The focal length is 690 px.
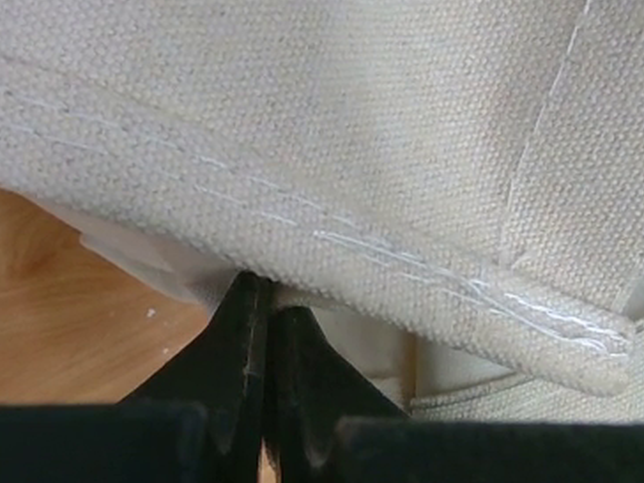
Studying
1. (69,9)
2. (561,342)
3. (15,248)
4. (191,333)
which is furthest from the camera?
(191,333)

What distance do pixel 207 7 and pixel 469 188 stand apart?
44 millimetres

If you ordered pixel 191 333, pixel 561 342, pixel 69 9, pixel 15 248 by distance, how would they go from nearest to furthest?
pixel 69 9 → pixel 561 342 → pixel 15 248 → pixel 191 333

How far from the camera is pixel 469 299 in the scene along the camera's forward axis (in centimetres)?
9.6

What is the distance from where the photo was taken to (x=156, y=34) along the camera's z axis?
0.084 m

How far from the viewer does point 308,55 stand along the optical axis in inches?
3.64

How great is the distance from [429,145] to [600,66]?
0.026 meters

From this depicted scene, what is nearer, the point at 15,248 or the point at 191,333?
the point at 15,248

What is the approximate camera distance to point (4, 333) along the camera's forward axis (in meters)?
0.209

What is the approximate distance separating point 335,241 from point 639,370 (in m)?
0.093

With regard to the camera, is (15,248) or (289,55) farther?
(15,248)

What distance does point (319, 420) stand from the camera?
3.03 inches

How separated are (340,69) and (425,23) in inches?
0.59

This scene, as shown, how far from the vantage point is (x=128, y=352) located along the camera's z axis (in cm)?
22.8

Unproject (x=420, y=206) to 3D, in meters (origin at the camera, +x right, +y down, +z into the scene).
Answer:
(0.014, -0.005, 0.099)

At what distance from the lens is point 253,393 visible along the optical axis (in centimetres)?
8.8

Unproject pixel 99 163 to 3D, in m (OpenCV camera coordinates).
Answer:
(-0.026, -0.009, 0.080)

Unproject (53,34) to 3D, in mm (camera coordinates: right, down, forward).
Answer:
(-32, -25, 79)

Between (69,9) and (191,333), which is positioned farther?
(191,333)

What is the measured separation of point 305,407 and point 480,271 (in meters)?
0.033

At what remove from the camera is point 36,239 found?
0.691 feet

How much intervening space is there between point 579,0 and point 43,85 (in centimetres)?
7.2

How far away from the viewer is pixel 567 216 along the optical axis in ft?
0.330
